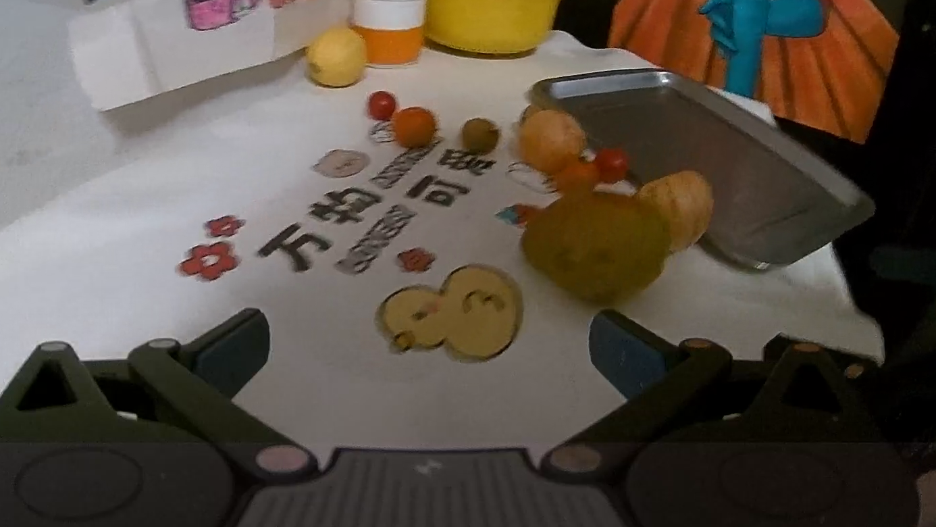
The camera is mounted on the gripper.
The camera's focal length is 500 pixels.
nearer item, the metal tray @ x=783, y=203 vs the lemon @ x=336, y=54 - the metal tray
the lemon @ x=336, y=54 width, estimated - 5.4 cm
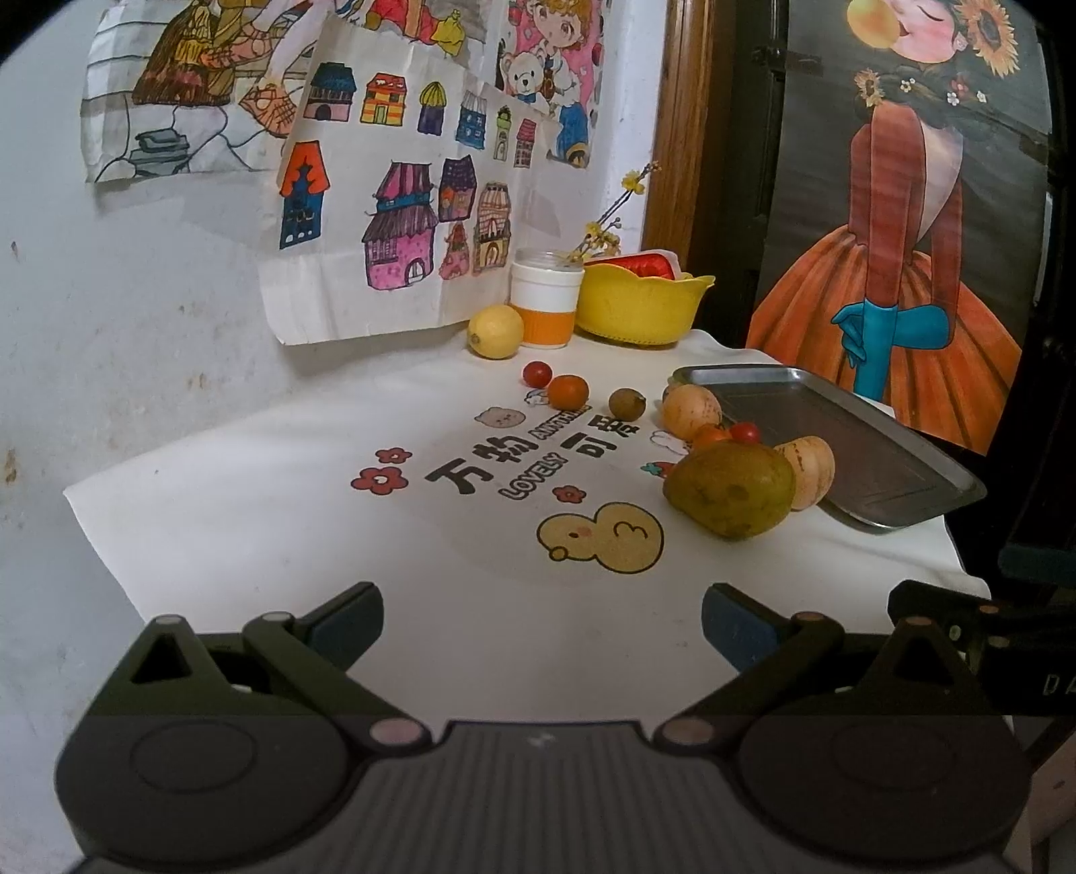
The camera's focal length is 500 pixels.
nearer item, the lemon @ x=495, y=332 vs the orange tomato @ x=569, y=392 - the orange tomato
